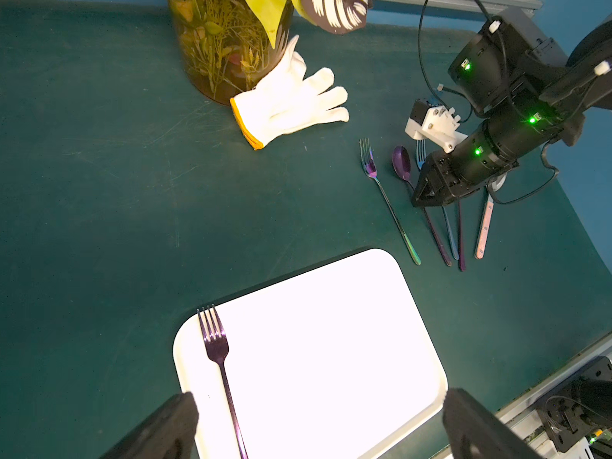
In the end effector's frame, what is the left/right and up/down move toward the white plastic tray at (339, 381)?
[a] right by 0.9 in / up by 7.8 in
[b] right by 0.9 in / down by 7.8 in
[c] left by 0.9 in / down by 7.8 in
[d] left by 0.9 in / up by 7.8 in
[b]
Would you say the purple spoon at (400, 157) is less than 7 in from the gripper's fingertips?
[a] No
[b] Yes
[a]
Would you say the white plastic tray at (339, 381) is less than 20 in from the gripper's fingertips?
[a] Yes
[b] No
[a]
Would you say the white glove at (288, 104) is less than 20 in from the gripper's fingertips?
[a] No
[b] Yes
[b]
